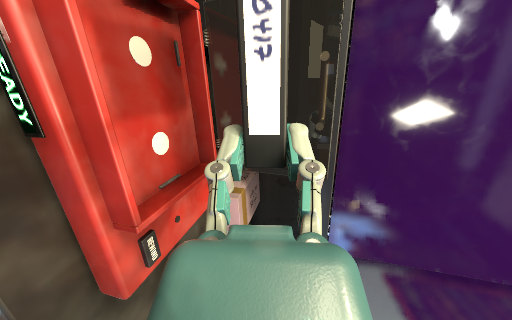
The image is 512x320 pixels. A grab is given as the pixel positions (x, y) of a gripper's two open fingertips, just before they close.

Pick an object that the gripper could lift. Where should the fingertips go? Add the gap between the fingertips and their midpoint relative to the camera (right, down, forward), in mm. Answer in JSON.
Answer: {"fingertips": [[133, 263], [161, 235]], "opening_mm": 43, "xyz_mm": [-126, 104, 231]}

